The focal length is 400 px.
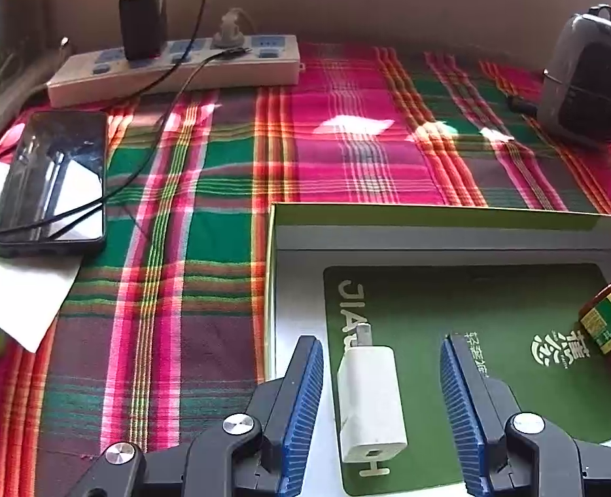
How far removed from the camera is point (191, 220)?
0.23 meters

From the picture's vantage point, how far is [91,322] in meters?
0.19

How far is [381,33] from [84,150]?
1.234ft

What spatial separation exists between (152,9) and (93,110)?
104 mm

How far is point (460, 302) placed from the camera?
0.20 meters

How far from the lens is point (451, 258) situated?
0.22 metres

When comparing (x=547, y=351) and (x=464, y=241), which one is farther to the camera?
(x=464, y=241)

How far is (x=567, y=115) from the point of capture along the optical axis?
0.31 meters

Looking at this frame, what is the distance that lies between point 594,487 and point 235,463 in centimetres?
7.2

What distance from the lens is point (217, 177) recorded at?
25.8 centimetres

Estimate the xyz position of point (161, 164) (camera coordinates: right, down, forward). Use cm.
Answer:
(-10.5, -5.8, 27.3)

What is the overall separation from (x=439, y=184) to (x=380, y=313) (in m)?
0.12

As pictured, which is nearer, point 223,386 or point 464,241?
point 223,386

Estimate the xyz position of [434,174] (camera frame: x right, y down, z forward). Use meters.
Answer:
(0.093, -0.054, 0.278)

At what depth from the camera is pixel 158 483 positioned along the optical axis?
0.224 ft

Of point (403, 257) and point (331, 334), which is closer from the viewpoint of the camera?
point (331, 334)

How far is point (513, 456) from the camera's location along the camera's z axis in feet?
0.22
